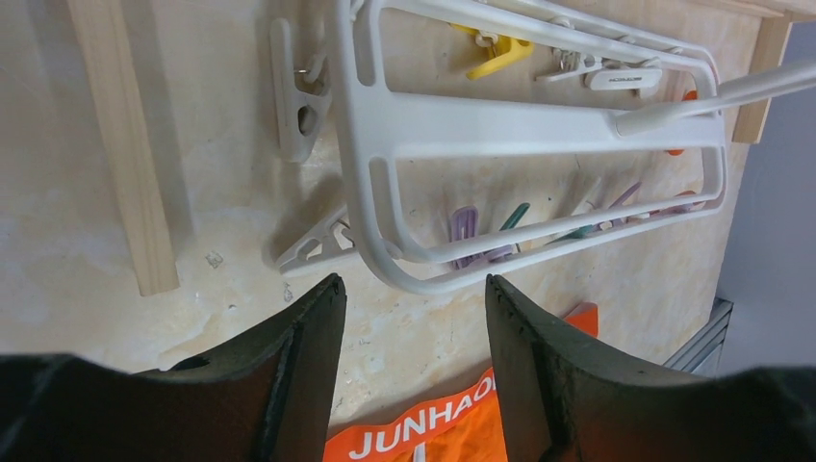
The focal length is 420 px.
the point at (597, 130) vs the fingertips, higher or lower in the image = higher
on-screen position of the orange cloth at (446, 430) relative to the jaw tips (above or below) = below
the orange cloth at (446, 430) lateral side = right
